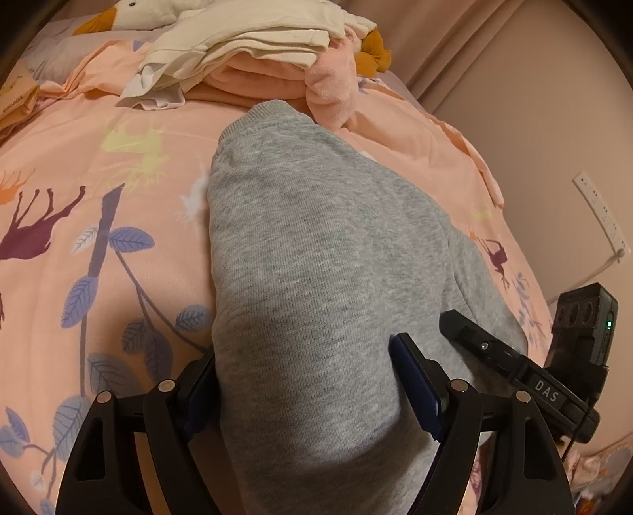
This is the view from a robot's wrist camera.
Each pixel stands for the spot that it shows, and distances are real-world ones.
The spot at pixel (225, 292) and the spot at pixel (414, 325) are 0.098 m apart.
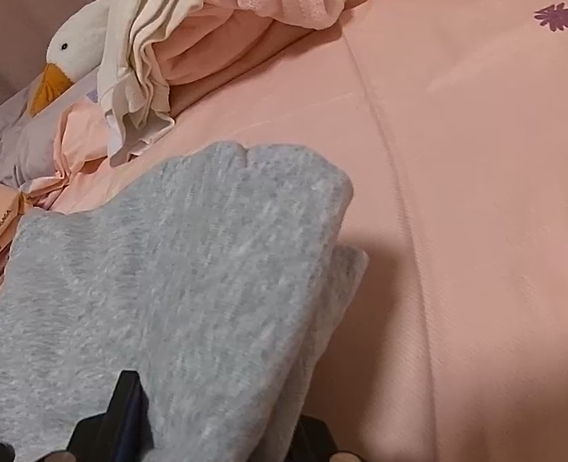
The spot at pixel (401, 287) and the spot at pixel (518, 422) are 0.063 m apart.
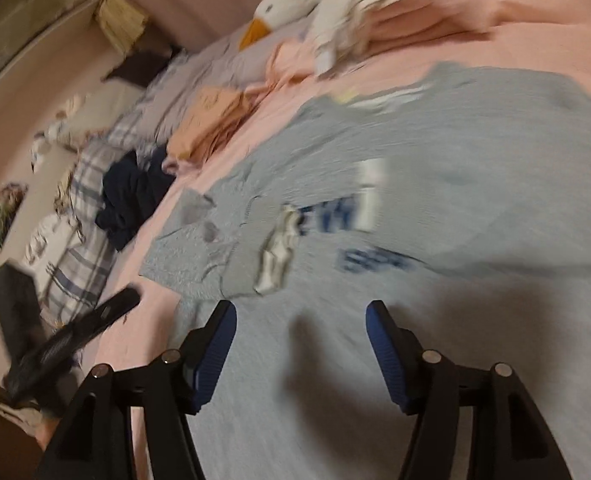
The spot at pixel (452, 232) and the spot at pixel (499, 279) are 0.039 m apart.
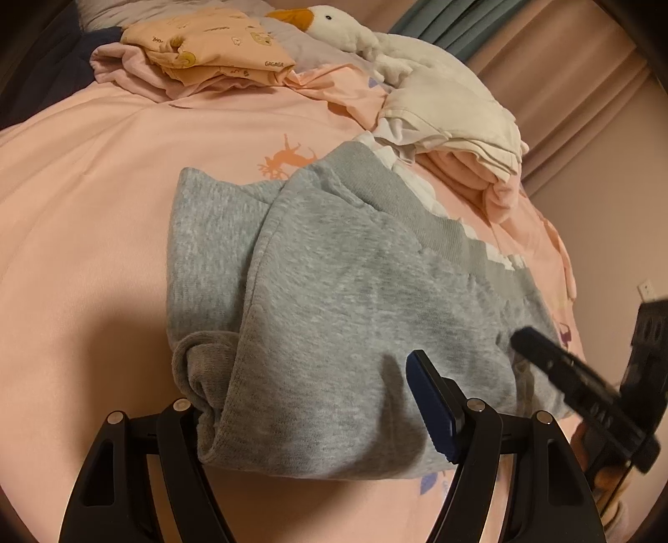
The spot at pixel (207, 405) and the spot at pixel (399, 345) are 0.099 m apart.
